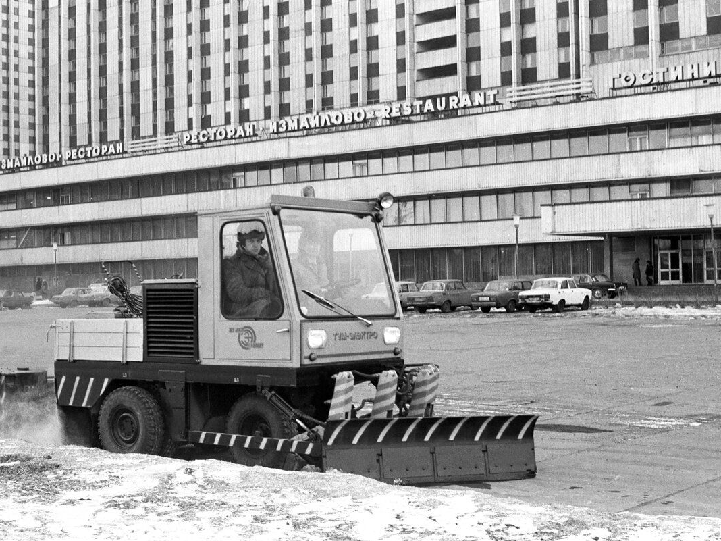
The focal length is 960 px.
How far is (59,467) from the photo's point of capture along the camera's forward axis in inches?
327

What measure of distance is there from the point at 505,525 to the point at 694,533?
115cm

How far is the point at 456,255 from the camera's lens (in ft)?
215

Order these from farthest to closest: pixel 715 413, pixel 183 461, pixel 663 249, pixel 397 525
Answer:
1. pixel 663 249
2. pixel 715 413
3. pixel 183 461
4. pixel 397 525

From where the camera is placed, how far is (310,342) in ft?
27.1

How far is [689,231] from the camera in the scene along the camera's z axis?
177ft

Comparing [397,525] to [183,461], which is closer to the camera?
[397,525]

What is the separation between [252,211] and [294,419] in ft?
6.18

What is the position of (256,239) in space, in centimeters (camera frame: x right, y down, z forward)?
(-92, -28, 857)

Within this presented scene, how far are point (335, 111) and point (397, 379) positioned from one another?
221 feet

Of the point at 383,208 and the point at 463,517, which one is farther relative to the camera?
the point at 383,208

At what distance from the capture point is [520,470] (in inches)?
334

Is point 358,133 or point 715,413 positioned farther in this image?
point 358,133

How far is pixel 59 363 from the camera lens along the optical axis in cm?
1029

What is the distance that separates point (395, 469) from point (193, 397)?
2146 millimetres

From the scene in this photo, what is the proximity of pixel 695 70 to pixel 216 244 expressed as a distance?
171ft

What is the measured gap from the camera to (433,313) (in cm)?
4687

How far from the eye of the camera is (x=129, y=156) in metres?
79.3

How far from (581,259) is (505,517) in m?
54.8

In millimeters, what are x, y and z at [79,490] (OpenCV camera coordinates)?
(-2136, 1676, 7316)

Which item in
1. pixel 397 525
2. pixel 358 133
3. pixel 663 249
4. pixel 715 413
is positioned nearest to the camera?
pixel 397 525

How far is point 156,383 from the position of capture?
941 cm

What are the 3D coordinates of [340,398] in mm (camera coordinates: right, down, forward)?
(-170, 1091, 8233)
